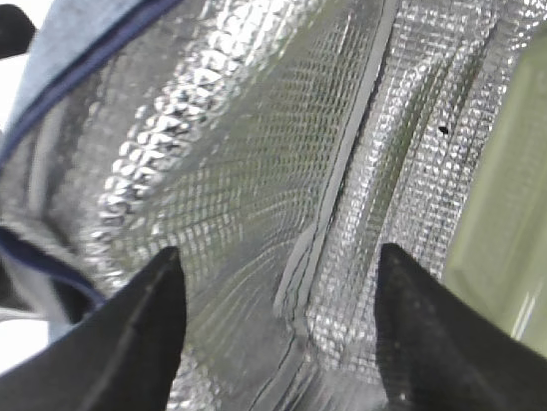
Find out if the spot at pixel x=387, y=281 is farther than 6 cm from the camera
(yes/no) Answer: Yes.
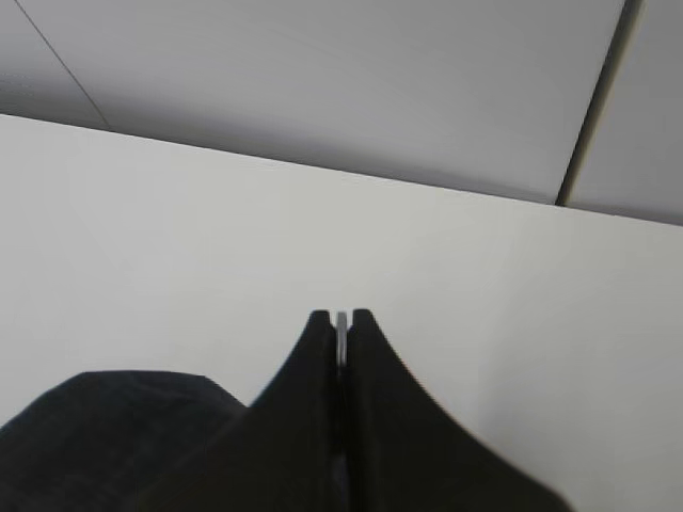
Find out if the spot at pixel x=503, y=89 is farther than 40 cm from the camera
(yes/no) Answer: No.
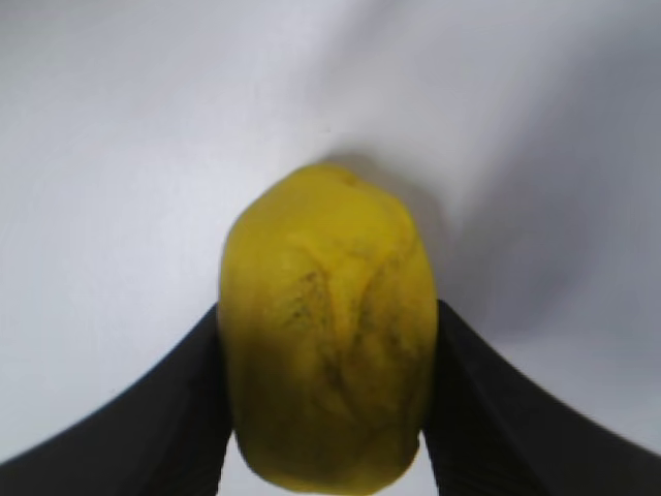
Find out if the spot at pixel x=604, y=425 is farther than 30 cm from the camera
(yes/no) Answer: No.
